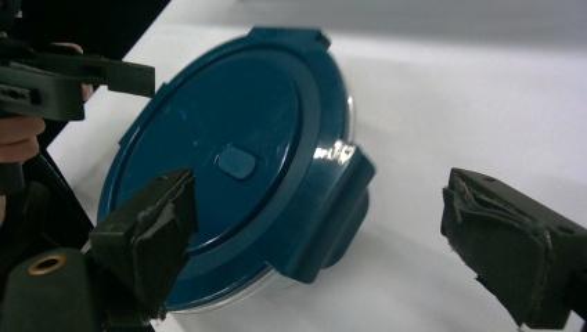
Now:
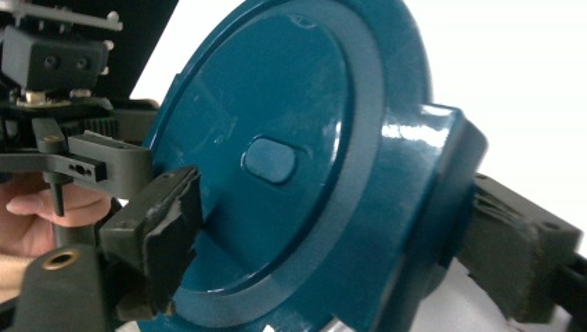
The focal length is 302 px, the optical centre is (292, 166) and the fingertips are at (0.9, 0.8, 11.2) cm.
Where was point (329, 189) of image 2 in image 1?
[275, 187]
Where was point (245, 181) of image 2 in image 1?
[216, 176]
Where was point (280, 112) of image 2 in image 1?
[249, 130]
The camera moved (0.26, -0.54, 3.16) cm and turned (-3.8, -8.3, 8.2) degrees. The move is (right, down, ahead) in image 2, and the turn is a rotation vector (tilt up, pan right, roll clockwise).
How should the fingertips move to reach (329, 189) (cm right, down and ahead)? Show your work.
Same point in image 1: (275, 187)
Lens distortion: small
Without the rotation = (275, 187) rotated by (3.8, 8.3, -8.2) degrees = (320, 166)
Disparity in y = 166 - 189 = -23 px
Pixels from centre = 166 - 166 = 0 px
Depth = (focal length * move down - pixels from centre * move ahead) / disparity = (302 * (-0.54) - 0 * 3.16) / (-23) = (-163.08 - 0) / (-23) = -163.08 / (-23) = 7.1 cm
Right of the camera = (x - centre x) * depth / focal length = (329 - 292) * 7.1 / 302 = 0.9 cm
Down from the camera = (y - centre y) * depth / focal length = (189 - 166) * 7.1 / 302 = 0.5 cm
Offset = (right, down, depth) - fingertips = (0.9, 0.5, 7.1) - (0.9, 0.8, 11.2) = (0.0, -0.3, -4.1) cm
Between the fingers? maybe
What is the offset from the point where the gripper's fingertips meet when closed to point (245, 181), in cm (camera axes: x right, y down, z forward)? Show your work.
Same point in image 1: (216, 176)
Lens distortion: small
Without the rotation = (216, 176) rotated by (3.8, 8.3, -8.2) degrees = (262, 163)
Disparity in y = 163 - 181 = -18 px
Pixels from centre = 163 - 166 = -3 px
Depth = (focal length * move down - pixels from centre * move ahead) / disparity = (302 * (-0.54) - (-3) * 3.16) / (-18) = (-163.08 - (-9.48)) / (-18) = -153.6 / (-18) = 8.5 cm
Right of the camera = (x - centre x) * depth / focal length = (245 - 292) * 8.5 / 302 = -1.3 cm
Down from the camera = (y - centre y) * depth / focal length = (181 - 166) * 8.5 / 302 = 0.4 cm
Offset = (right, down, depth) - fingertips = (-1.3, 0.4, 8.5) - (0.9, 0.8, 11.2) = (-2.2, -0.4, -2.7) cm
Between the fingers? maybe
